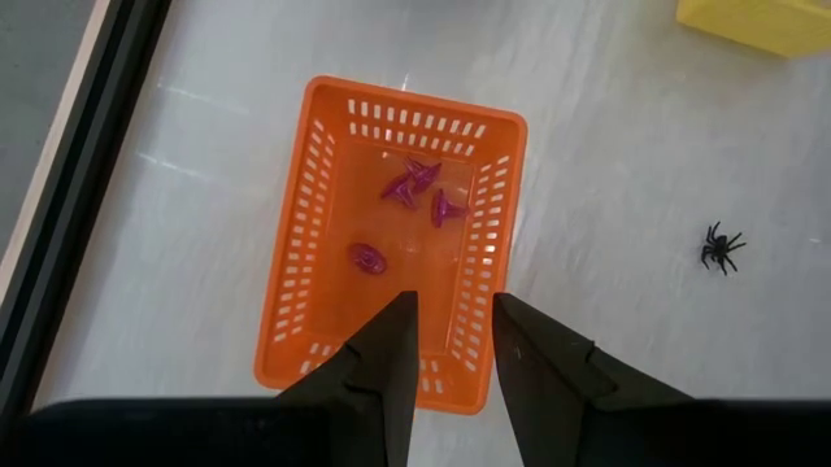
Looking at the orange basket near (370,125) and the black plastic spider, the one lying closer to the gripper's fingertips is the orange basket.
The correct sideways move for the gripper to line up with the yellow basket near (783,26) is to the right.
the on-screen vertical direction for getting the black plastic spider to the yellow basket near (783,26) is up
